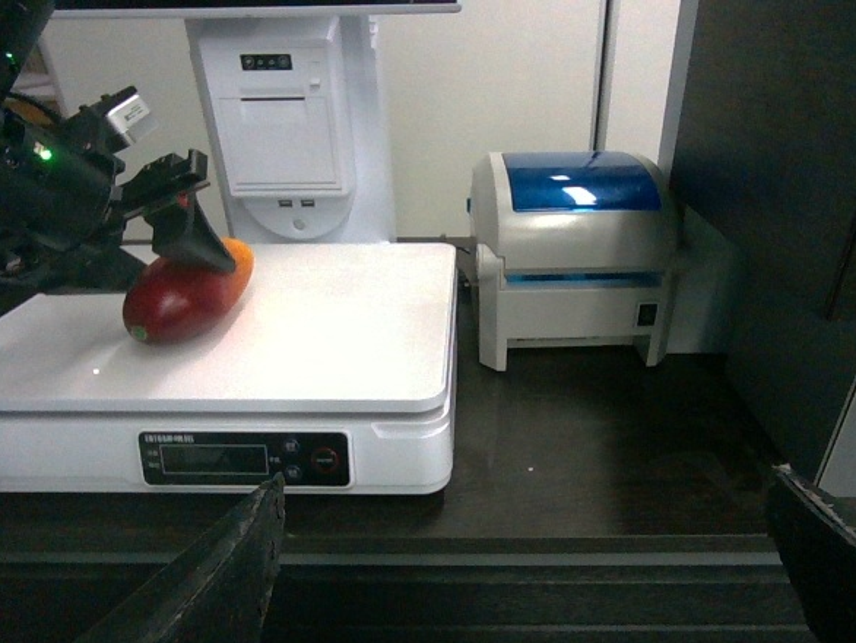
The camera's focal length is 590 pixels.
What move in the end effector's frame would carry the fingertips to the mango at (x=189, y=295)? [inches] It's 7.7 inches to the left, 3.4 inches down and 11.0 inches forward in the gripper's frame.
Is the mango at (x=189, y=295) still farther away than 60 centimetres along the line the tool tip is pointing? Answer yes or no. No.
